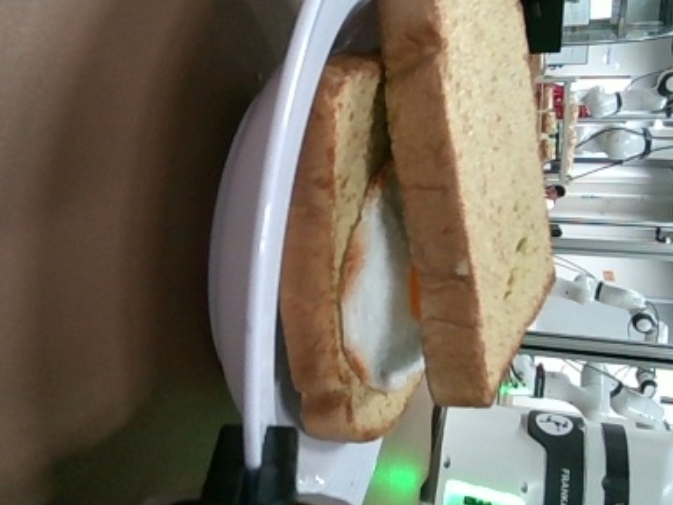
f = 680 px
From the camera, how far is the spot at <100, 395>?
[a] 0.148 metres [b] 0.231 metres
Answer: a
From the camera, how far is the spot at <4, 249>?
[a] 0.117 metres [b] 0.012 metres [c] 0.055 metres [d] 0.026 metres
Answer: a
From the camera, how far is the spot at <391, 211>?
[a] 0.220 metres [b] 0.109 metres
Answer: a
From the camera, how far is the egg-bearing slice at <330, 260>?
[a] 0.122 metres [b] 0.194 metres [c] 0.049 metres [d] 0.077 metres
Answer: b
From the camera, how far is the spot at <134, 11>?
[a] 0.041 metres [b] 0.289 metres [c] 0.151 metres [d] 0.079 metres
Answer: c
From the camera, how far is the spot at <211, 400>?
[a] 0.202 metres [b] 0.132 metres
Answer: a
